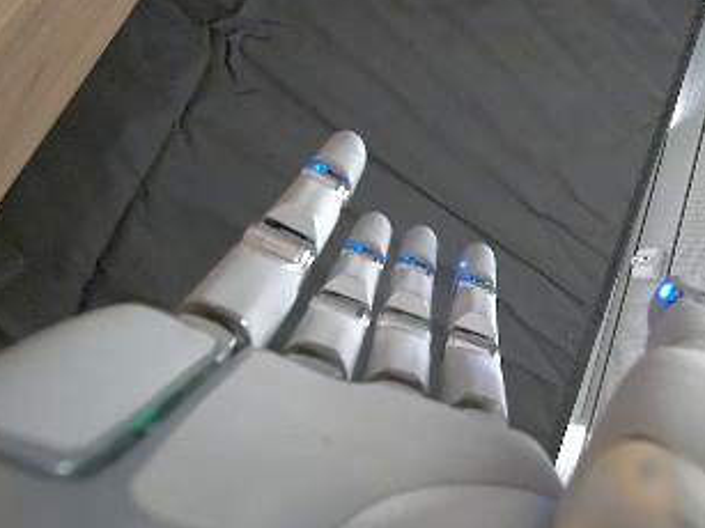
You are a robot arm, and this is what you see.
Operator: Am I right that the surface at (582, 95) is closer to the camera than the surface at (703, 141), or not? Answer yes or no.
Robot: yes
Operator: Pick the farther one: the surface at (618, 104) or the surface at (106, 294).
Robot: surface at (618, 104)
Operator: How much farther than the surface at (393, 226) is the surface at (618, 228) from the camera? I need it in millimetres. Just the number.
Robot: 164
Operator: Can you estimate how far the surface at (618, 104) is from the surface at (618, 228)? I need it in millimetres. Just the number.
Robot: 240
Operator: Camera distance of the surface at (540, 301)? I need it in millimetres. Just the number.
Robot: 895
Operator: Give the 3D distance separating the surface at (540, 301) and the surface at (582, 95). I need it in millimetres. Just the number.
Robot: 390
